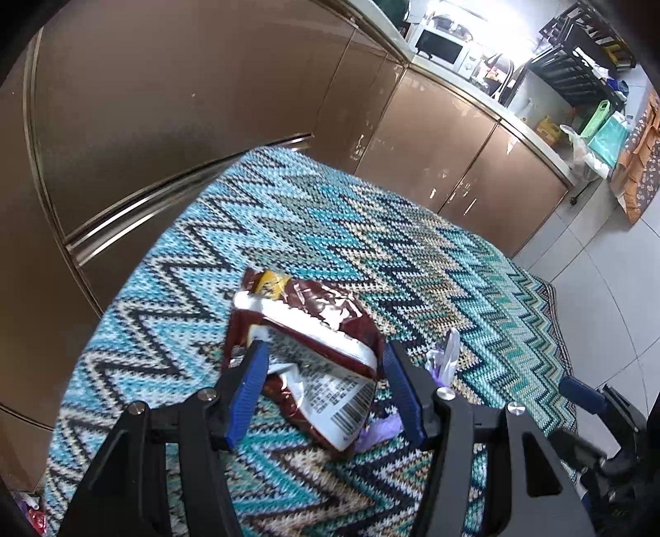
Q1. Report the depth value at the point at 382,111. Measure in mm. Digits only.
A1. 904

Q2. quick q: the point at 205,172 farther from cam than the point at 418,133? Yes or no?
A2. no

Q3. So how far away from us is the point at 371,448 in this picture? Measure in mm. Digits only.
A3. 129

